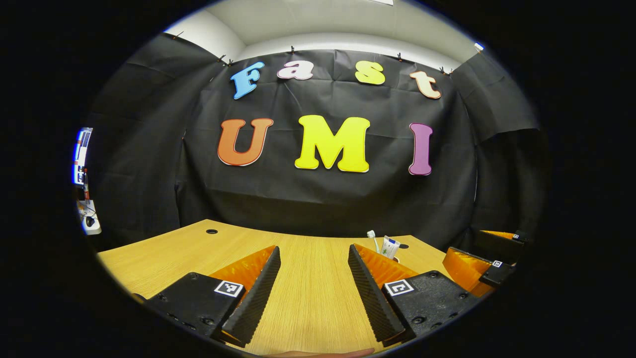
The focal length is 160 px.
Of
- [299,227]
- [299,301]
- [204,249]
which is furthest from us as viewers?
[299,227]

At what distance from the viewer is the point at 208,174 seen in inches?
25.99

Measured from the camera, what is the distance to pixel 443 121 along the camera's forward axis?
592 mm

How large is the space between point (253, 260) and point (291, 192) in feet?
1.920

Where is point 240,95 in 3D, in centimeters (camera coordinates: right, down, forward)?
(-40.9, -54.0, 66.7)

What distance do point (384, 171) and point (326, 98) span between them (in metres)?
0.471

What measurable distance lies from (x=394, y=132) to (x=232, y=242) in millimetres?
870

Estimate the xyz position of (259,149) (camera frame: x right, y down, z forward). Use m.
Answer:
(-0.261, -0.174, 0.680)

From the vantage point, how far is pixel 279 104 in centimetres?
67.8

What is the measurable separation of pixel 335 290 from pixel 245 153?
0.695m

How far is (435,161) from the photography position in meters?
0.617

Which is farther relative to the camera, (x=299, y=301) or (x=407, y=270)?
(x=299, y=301)

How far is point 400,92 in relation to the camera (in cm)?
64.1

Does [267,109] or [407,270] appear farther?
[267,109]

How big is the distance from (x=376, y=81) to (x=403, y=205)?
74.2 centimetres

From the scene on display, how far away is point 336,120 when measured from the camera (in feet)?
2.177

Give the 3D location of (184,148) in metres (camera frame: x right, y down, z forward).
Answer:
(-0.714, -0.209, 0.619)

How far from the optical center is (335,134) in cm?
67.0

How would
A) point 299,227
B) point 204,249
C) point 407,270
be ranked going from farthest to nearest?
point 299,227 > point 204,249 > point 407,270

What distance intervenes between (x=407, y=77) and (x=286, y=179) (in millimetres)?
976

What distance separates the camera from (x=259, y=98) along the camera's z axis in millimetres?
675

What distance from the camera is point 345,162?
0.670 m

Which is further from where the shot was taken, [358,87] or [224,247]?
[358,87]
